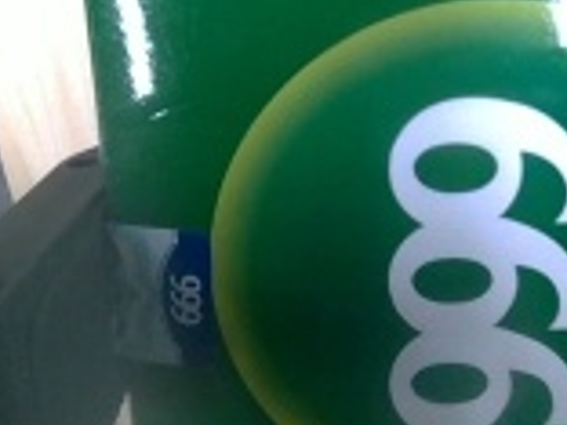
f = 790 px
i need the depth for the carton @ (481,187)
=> ~7.3 cm.
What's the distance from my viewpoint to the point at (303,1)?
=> ~7.1 cm.
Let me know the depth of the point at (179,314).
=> ~8.4 cm.
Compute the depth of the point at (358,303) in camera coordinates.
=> ~7.9 cm.
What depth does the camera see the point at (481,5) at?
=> ~6.8 cm.
